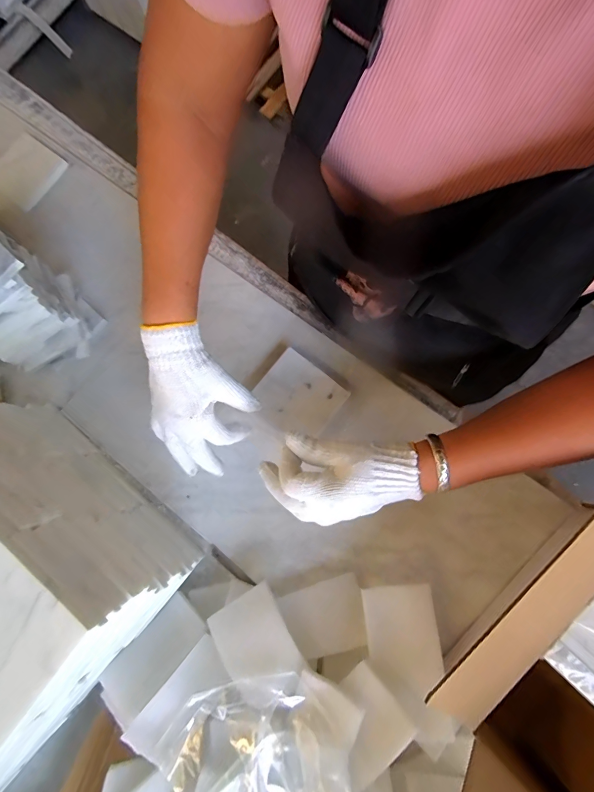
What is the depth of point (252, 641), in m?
0.399
